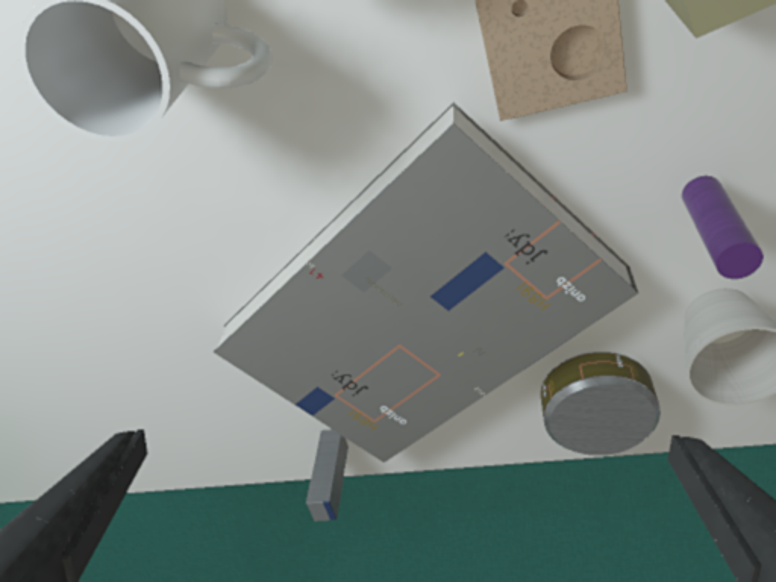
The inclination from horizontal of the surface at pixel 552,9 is 0 degrees.
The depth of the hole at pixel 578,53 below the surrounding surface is 0.8cm.
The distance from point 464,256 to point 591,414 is 16.8cm.
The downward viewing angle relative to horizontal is 53 degrees.
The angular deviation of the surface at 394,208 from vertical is 90 degrees.
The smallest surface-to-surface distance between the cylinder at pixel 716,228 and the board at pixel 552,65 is 8.0cm.
